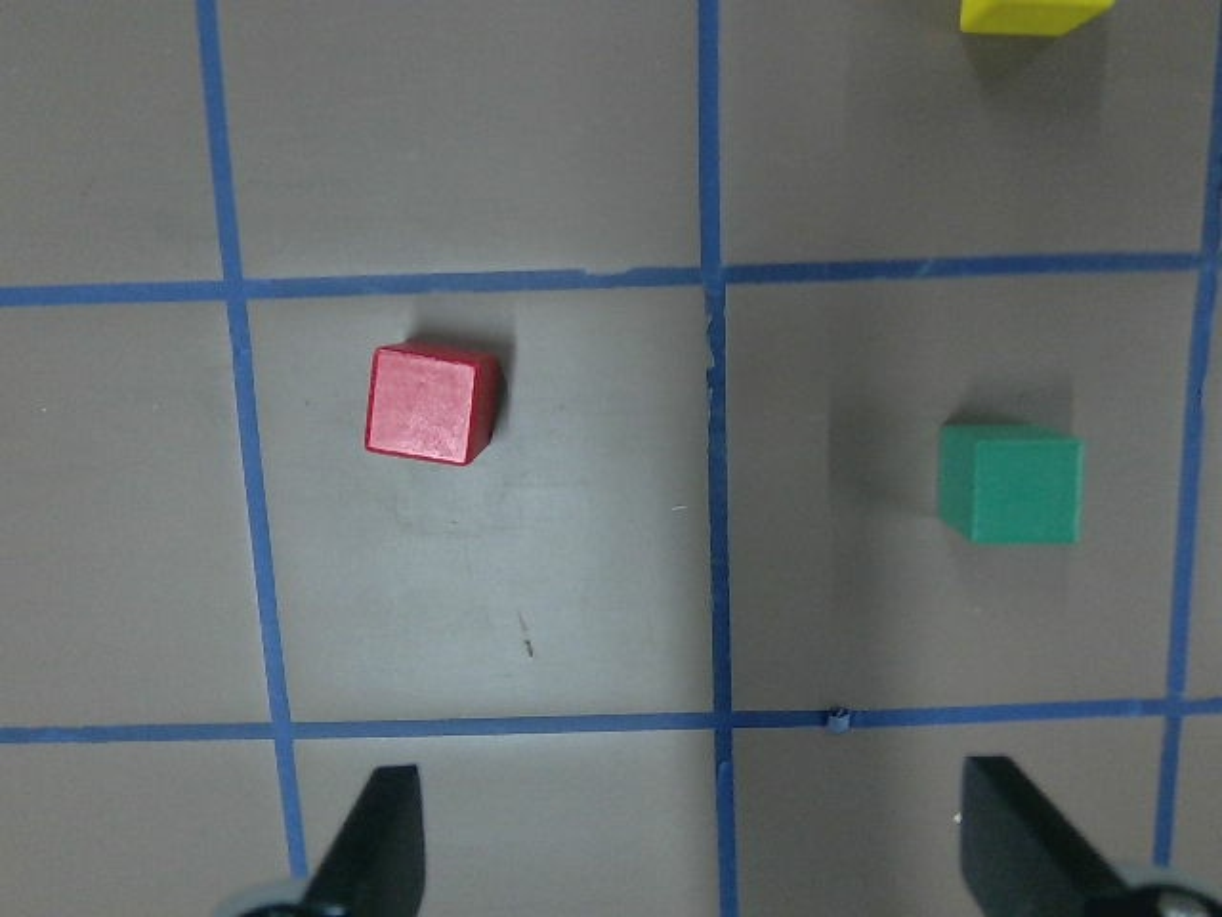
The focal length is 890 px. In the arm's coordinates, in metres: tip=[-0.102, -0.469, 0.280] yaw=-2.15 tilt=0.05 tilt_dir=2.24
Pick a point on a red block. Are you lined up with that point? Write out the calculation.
Red block: at (434, 392)
Spot straight below the gripper: (653, 481)
Offset right in the image ≈ -0.098 m
Offset up in the image ≈ 0.053 m
Image right, in the arm's axes = (cos(yaw), sin(yaw)) = (cos(-2.15), sin(-2.15)) = (-0.547, -0.837)
Image up, in the arm's axes = (-sin(yaw), cos(yaw)) = (0.837, -0.547)
Move = offset right × image right + offset up × image up = -0.098 × (-0.547, -0.837) + 0.053 × (0.837, -0.547) = (0.098, 0.053) m
Goal = tip + move = (-0.102, -0.469) + (0.098, 0.053) = (-0.004, -0.416) m
Length of the move = √(0.098² + 0.053²) = 0.111 m
Lined up (within 0.02 m)? 0.111 ≥ 0.02, so no
